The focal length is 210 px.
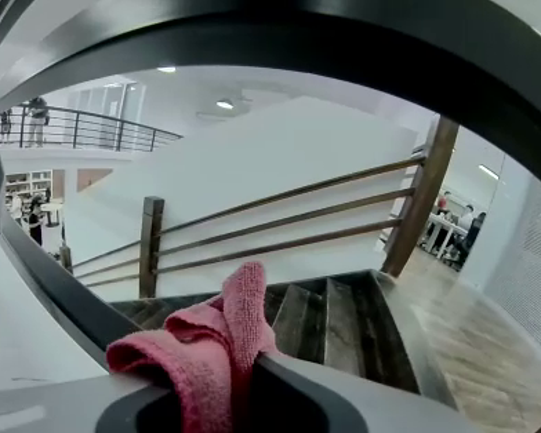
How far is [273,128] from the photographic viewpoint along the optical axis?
1299mm

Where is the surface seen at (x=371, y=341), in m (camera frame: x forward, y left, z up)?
(0.724, -0.436, -0.495)

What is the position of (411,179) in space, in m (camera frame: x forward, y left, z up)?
(1.156, -0.845, 0.241)

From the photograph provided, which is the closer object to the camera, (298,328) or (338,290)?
(298,328)

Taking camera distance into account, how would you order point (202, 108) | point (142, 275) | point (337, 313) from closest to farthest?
point (337, 313)
point (142, 275)
point (202, 108)

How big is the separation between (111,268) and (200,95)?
228.94 inches

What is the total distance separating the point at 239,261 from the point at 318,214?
2.046 feet

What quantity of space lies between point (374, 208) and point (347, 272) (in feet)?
1.356

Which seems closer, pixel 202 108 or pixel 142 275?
pixel 142 275

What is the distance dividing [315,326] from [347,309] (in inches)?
6.96

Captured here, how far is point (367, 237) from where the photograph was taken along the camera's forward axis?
47.44 inches

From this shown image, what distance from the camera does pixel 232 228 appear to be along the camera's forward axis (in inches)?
56.02

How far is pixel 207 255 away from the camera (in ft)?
4.887

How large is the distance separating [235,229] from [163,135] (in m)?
5.205

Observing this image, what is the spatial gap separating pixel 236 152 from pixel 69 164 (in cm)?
381.2

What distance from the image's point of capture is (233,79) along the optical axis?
4986 mm

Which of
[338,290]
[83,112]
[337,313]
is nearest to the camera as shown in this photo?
[337,313]

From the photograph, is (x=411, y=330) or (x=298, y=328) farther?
(x=298, y=328)

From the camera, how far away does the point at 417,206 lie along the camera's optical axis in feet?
3.470

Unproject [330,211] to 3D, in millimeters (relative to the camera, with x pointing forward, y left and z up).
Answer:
(1242, -359, 33)

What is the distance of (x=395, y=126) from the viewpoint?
1.132 m

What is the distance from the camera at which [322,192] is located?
49.47 inches

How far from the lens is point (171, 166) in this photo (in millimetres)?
1506
